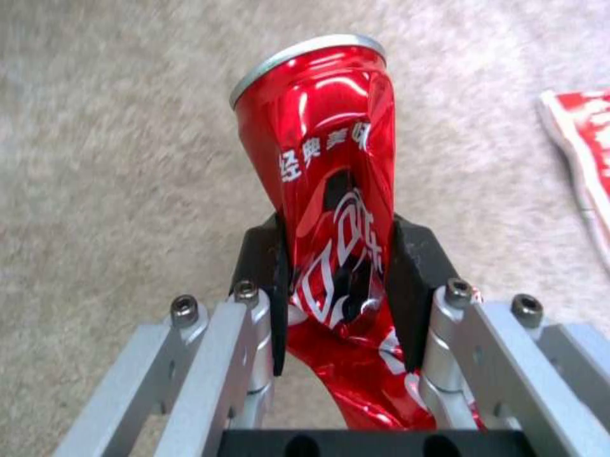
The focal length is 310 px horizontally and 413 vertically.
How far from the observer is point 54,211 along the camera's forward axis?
0.17m

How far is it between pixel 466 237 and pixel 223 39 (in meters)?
0.23

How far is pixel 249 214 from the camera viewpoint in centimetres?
20.0

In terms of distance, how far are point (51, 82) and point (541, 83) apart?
1.530ft

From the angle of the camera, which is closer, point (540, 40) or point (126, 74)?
point (126, 74)

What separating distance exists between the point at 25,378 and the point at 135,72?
0.494 feet

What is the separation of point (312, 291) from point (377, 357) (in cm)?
3.5

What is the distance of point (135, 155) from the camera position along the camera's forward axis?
19.1cm

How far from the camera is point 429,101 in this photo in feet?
0.95

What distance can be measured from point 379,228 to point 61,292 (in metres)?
0.16

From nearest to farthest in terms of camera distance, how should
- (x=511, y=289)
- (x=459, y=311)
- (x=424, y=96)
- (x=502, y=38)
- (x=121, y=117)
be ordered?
(x=459, y=311) → (x=121, y=117) → (x=511, y=289) → (x=424, y=96) → (x=502, y=38)

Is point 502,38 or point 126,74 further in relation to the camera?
point 502,38

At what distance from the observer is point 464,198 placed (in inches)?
10.20

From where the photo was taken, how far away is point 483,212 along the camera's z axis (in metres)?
0.26

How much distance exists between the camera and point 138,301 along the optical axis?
16.4 centimetres

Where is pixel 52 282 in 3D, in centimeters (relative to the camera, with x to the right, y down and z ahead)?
(-13.0, 2.1, 15.5)

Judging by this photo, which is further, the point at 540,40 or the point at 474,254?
the point at 540,40

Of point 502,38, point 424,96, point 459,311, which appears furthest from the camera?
point 502,38

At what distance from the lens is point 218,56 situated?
0.24 metres

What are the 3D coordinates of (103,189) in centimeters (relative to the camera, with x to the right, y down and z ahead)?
(-11.9, -1.7, 17.8)

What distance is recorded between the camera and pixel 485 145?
0.961ft

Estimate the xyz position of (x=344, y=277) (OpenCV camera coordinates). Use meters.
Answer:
(0.015, 0.015, 0.125)
